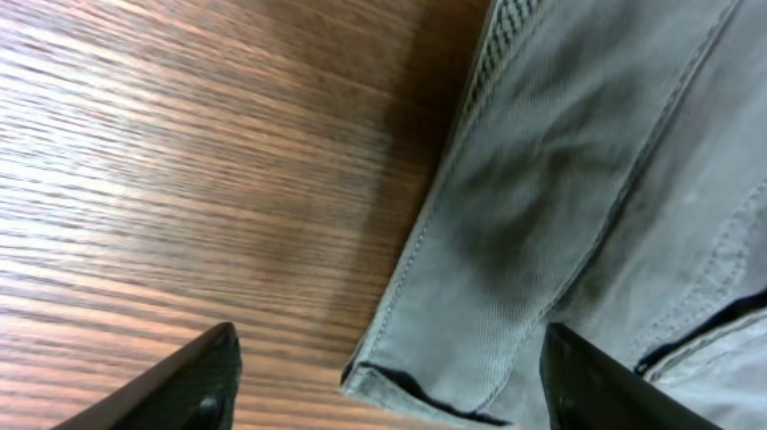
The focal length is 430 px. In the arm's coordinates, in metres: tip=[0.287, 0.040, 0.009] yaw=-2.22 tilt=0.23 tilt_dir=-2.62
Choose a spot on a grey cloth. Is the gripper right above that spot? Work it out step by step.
Grey cloth: at (625, 191)
Spot straight below the gripper: (371, 269)
Error right in the image: about 0.066 m
Error up in the image: about 0.021 m
Image right, in the arm's axes = (cos(yaw), sin(yaw)) = (cos(-2.22), sin(-2.22)) = (-0.605, -0.797)
Image up, in the arm's axes = (-sin(yaw), cos(yaw)) = (0.797, -0.605)
Move = error right * image right + error up * image up = 0.066 * (-0.605, -0.797) + 0.021 * (0.797, -0.605) = (-0.023, -0.065) m
New position = tip + move = (0.287, 0.040) + (-0.023, -0.065) = (0.264, -0.025) m
Length of the move = sqrt((-0.023)^2 + (-0.065)^2) = 0.069 m
Lined up (within 0.02 m)? 0.069 >= 0.02, so no
